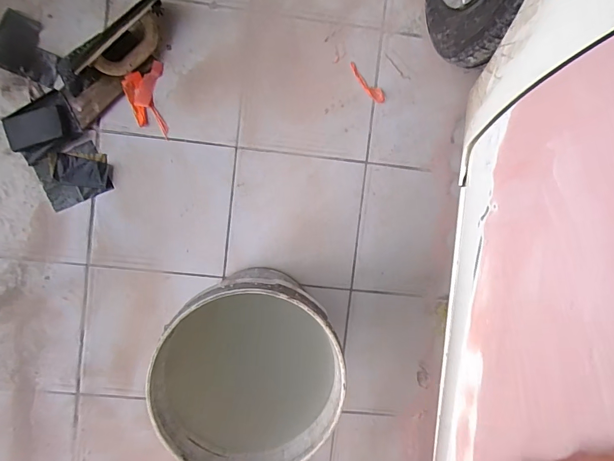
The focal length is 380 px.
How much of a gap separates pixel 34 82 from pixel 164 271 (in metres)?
0.48

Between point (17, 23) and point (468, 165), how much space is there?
0.93 m

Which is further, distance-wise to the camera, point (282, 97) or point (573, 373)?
point (282, 97)

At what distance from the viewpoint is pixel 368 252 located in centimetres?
93.7

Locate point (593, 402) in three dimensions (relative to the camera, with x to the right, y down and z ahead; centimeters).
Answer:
(23.3, 14.0, 31.2)

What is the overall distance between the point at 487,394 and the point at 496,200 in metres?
0.25

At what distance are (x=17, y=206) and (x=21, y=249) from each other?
9.4 centimetres

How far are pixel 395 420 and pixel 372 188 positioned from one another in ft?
1.94

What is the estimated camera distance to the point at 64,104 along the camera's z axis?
80.9cm

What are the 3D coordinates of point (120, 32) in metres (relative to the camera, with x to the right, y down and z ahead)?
(-0.381, -0.403, 0.783)

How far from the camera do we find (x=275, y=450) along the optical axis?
2.163 ft

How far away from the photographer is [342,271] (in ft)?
3.06

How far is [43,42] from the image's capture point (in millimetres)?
801

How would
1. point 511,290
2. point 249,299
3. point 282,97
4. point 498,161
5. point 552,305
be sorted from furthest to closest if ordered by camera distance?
point 282,97, point 249,299, point 498,161, point 511,290, point 552,305

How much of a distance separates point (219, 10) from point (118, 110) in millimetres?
319

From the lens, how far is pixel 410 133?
92.8 cm

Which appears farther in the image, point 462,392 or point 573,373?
point 462,392

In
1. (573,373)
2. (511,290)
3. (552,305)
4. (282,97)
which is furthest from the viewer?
(282,97)

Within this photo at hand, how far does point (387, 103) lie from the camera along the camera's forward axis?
911mm

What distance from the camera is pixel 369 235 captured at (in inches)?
36.75

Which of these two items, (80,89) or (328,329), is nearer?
(328,329)

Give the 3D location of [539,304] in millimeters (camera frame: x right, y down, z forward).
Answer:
(236, 75, 390)

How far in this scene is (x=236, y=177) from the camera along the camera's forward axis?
890 mm
